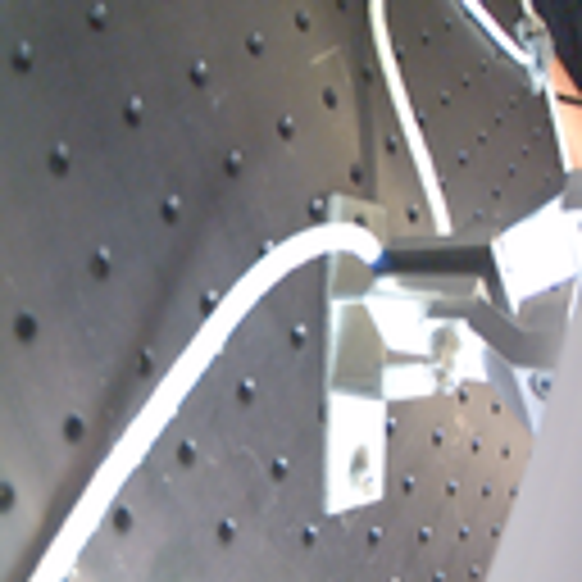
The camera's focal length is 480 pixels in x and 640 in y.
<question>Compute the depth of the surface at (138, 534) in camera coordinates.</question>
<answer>Close to 13.0 cm.</answer>
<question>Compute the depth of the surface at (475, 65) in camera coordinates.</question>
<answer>Close to 24.4 cm.</answer>
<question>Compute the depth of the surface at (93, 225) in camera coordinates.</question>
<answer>Close to 12.6 cm.</answer>
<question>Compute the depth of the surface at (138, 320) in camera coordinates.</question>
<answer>Close to 13.3 cm.</answer>
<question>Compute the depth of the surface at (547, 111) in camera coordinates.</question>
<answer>Close to 30.5 cm.</answer>
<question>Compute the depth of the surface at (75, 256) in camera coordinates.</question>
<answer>Close to 12.3 cm.</answer>
